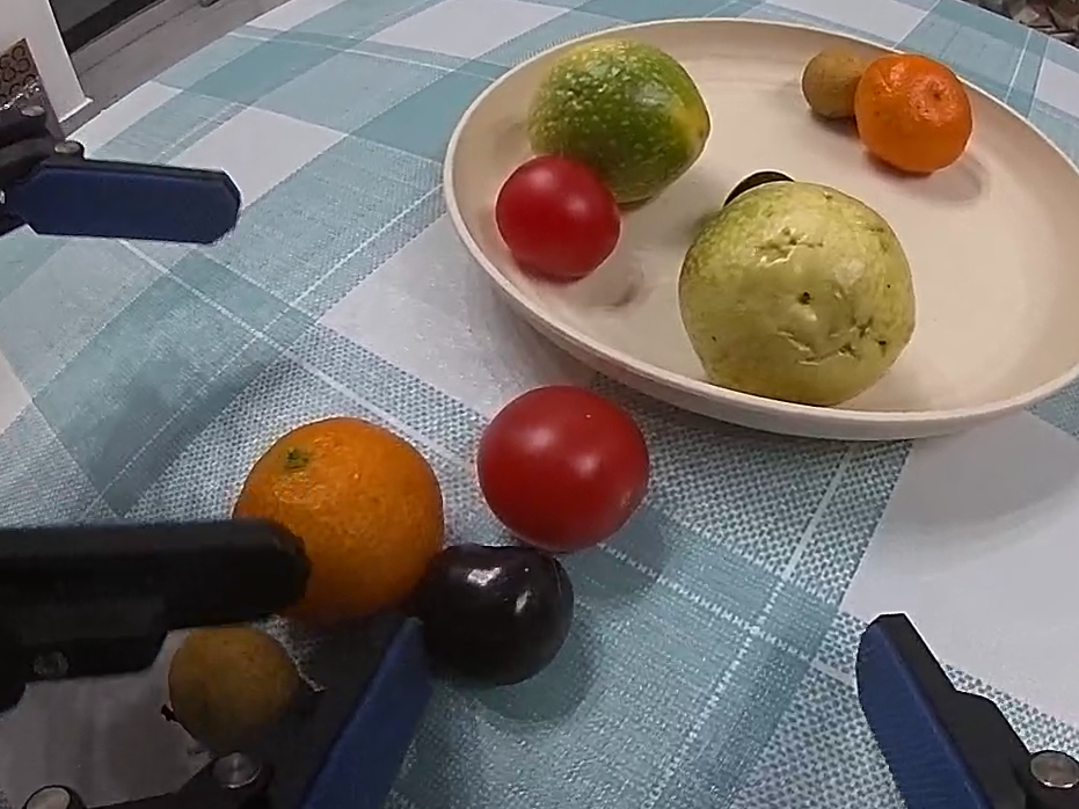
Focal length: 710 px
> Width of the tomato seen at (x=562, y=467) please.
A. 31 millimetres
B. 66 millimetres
A
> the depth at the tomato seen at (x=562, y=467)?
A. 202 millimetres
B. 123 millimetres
B
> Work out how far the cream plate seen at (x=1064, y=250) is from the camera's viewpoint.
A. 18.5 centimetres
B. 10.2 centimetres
A
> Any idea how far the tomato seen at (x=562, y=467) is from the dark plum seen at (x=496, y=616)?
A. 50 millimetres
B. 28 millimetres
B
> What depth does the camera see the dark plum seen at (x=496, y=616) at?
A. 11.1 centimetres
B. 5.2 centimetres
A
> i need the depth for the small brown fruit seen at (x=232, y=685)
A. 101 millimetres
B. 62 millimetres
A
